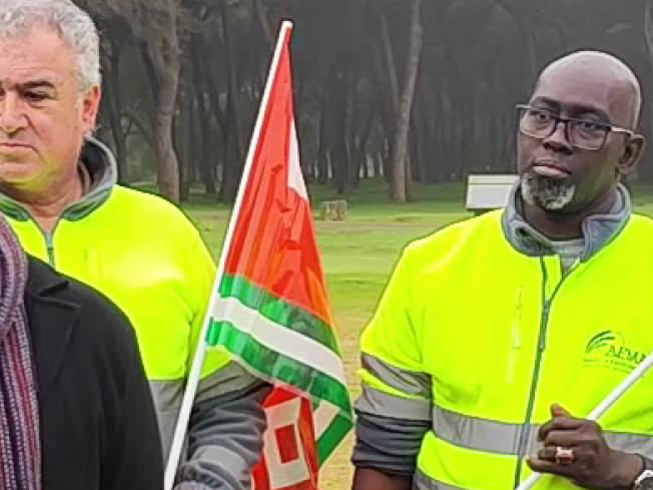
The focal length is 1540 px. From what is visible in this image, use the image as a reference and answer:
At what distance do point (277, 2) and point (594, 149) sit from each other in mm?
42073

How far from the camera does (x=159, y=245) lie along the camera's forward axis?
11.6ft

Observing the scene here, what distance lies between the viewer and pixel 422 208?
132ft

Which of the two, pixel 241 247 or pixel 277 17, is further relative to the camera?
pixel 277 17

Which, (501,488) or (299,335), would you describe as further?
(299,335)

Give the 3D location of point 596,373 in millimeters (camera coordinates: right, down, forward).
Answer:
(555, 264, 3183)

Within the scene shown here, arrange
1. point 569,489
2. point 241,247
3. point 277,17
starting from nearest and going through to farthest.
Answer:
point 569,489, point 241,247, point 277,17

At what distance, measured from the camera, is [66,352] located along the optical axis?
2.63 metres

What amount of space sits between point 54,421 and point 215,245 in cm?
1929

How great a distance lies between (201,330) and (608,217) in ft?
3.09

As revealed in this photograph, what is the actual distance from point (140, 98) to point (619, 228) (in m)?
46.7

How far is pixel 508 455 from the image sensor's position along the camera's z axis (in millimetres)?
3177

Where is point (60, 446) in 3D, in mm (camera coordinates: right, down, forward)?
(-446, 338, 2586)

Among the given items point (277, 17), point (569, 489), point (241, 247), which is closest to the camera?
point (569, 489)

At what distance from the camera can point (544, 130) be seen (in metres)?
3.34

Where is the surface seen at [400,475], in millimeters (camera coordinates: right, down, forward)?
(162, 506, 3396)

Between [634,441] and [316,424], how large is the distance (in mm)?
1035

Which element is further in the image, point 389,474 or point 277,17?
point 277,17

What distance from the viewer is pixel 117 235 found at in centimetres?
347

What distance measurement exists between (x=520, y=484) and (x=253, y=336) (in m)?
0.81

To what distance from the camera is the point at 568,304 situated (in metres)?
3.21

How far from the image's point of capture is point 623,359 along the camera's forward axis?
3.19 metres

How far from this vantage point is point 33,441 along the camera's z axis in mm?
2529
